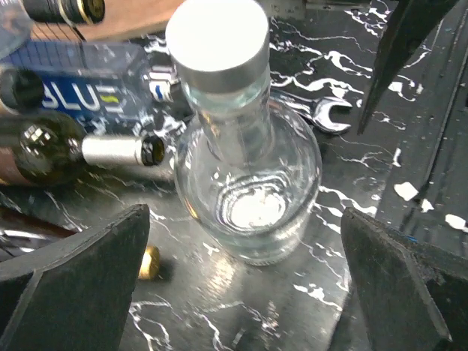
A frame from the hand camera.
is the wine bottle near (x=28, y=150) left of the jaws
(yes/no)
Yes.
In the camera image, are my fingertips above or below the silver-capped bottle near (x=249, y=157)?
Below.
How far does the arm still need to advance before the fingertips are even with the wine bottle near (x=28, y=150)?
12.0cm.
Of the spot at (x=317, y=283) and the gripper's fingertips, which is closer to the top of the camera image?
The gripper's fingertips.
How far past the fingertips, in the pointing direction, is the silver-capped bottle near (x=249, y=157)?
2.4cm.
